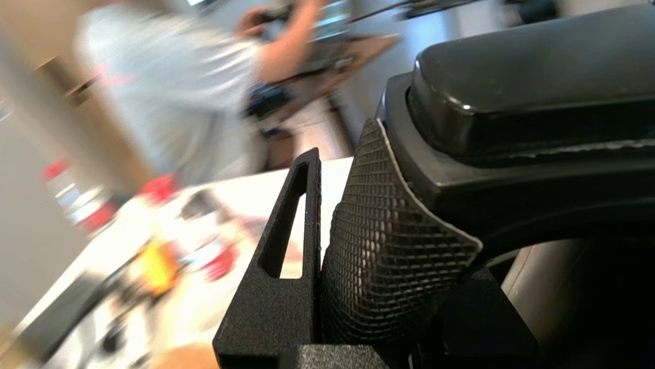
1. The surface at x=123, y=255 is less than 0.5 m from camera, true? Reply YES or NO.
NO
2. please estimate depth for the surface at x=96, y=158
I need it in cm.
about 199.7 cm
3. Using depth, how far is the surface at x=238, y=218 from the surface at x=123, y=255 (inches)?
about 14.0 in
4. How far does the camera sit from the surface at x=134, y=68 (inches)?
about 32.8 in
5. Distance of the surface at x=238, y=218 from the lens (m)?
about 0.525 m
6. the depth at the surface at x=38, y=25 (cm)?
about 181.6 cm
